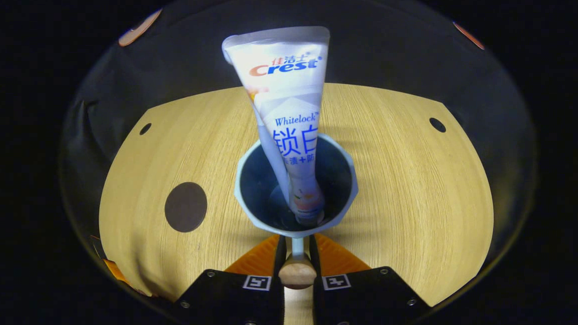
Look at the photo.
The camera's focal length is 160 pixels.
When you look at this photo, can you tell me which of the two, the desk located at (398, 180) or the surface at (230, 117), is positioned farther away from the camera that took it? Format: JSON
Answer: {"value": "surface at (230, 117)"}
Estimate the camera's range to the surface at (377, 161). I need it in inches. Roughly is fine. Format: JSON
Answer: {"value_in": 9}
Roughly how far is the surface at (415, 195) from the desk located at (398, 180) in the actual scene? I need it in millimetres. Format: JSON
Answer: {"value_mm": 39}
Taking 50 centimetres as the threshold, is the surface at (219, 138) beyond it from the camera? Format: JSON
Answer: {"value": false}
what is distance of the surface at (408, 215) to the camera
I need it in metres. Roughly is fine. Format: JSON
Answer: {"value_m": 0.16}
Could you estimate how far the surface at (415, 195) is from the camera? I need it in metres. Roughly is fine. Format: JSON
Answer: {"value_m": 0.18}
